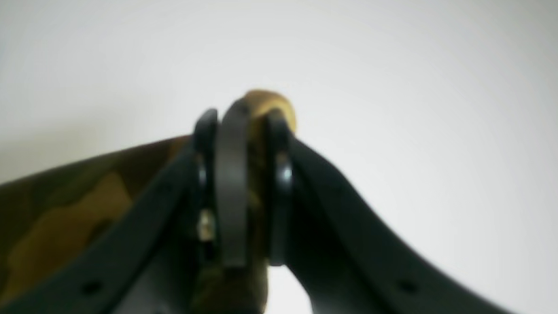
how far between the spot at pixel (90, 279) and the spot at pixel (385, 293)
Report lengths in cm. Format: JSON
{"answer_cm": 4.7}

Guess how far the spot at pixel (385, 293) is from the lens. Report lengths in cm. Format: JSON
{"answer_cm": 5.8}

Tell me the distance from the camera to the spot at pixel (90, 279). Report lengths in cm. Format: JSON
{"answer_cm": 5.9}

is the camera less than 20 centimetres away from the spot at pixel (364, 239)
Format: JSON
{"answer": true}

